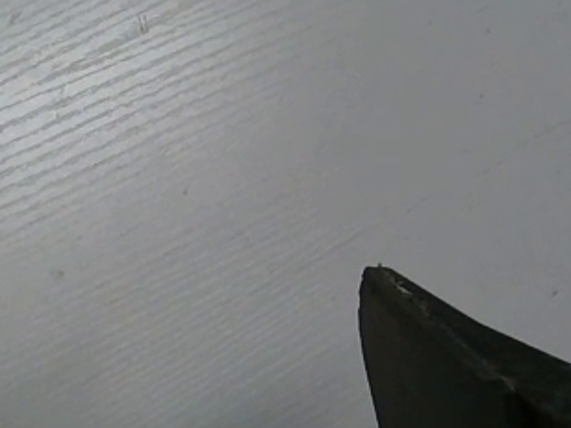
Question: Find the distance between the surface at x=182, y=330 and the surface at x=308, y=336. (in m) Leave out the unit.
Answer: 0.047

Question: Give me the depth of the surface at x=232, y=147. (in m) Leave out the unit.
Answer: 0.276

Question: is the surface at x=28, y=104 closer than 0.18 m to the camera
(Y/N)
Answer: N

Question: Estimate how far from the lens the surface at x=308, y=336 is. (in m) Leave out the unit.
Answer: 0.277

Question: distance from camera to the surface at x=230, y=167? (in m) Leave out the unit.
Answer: 0.275

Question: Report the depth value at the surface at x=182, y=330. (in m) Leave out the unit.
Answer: 0.265

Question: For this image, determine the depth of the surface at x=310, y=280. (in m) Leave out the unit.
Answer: 0.279

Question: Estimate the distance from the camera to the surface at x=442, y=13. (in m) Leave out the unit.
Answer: 0.304

